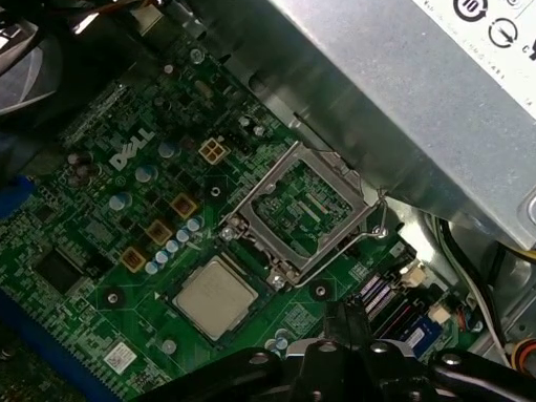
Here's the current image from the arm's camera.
[INFO] width (the cpu): 3 cm.
[INFO] farther from viewpoint the power supply vs the cpu: The cpu.
